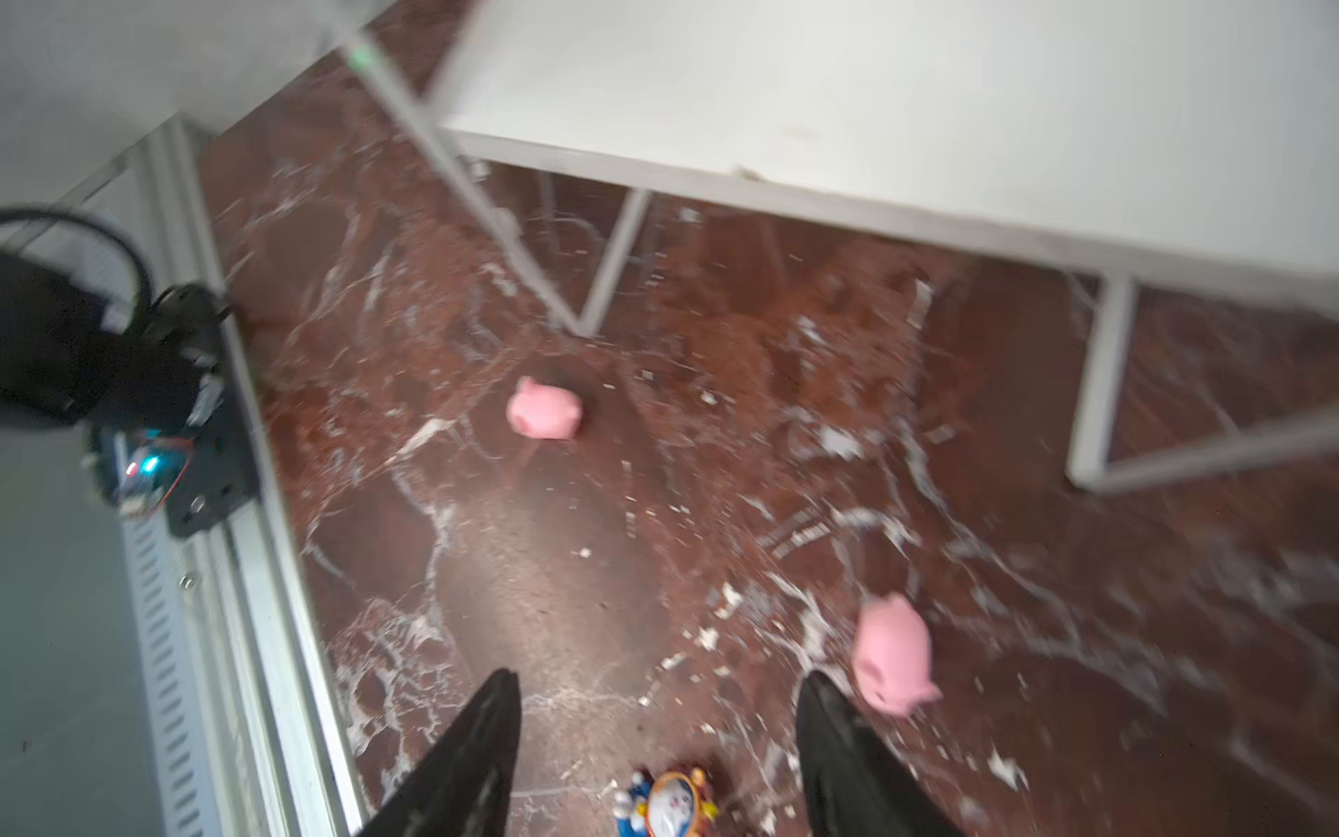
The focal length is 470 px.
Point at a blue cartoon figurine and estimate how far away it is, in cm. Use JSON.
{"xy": [667, 809], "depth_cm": 22.0}
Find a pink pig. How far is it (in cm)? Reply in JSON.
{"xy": [541, 408], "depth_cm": 28.5}
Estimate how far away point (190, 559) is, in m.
0.342
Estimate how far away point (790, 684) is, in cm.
24.3
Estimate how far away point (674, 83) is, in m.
0.145
